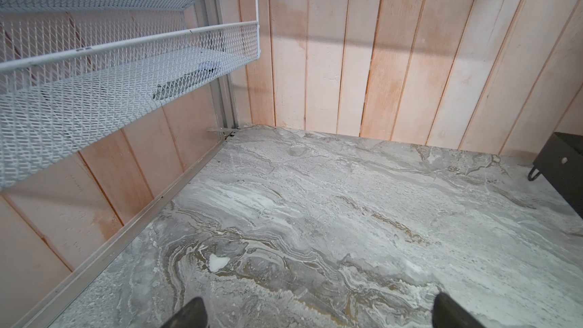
[INFO] the slotted tier located at (x=73, y=95) lateral side vs the fingertips: left
[INFO] depth reading for the slotted tier located at (x=73, y=95): 13.7 cm
[INFO] vertical TCP jog to the slotted tier located at (x=73, y=95) in wrist frame: up 6.8 cm
